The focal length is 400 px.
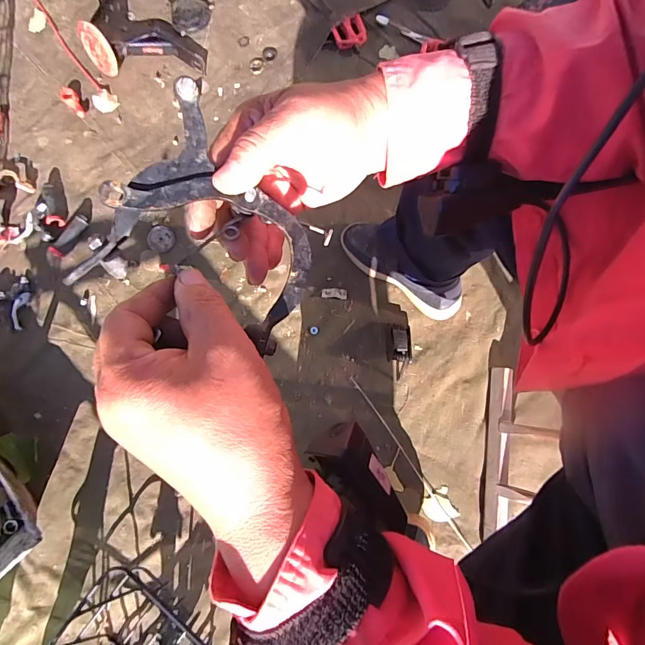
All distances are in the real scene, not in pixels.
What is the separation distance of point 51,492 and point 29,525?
4.40 inches

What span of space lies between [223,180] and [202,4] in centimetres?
109.8

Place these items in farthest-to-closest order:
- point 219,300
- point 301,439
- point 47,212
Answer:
point 47,212
point 301,439
point 219,300

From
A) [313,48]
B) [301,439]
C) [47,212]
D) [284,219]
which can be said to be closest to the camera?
[284,219]

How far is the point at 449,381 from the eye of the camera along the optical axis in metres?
0.768

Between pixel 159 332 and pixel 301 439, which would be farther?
pixel 301 439

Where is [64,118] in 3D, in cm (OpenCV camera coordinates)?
(-61.7, -48.6, 93.1)

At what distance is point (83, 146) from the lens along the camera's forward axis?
913mm

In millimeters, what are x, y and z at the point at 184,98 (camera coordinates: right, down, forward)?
(-75, -121, 214)

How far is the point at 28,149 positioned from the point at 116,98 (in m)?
0.238

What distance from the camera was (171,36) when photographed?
957 millimetres

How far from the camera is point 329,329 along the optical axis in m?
0.806

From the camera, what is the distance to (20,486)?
0.725 meters

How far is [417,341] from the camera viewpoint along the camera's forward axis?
79.3 centimetres

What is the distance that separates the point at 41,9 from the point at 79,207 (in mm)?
589

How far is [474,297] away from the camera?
82.0 cm

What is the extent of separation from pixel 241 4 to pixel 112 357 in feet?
3.907

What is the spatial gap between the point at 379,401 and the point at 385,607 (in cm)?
61.2

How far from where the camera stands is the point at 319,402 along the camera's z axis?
771 mm

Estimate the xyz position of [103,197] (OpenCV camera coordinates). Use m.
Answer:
(-0.112, -0.064, 0.199)

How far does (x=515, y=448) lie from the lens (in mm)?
742

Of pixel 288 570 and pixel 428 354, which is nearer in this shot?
pixel 288 570

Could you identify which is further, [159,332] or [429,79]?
[429,79]
